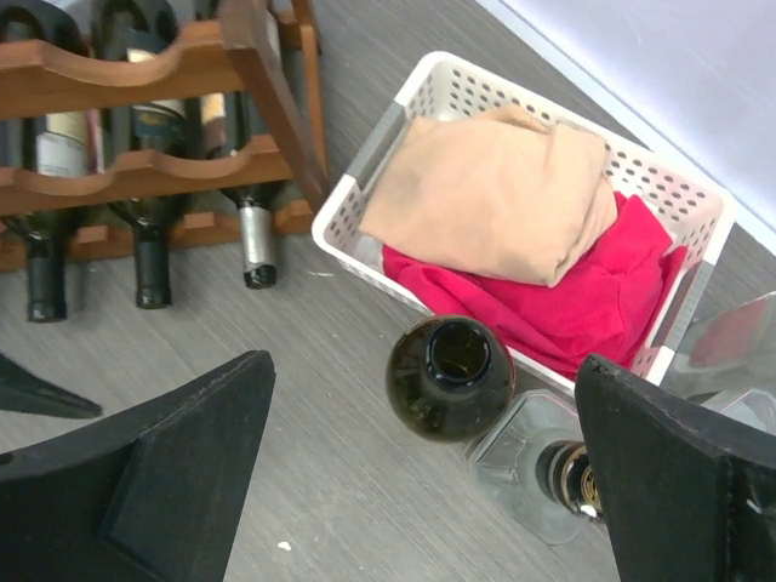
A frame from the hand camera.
> L/R offset to the wine rack located at 34,81 from the tips in centimeters? A rough figure will do. Write numbers in words.
Twenty centimetres to the left.
> What forward distance along the gripper's pointing direction separates the fingertips from the wine rack located at 34,81 in centimeters? A rough figure will do. Write numbers in words.
Seventeen centimetres.
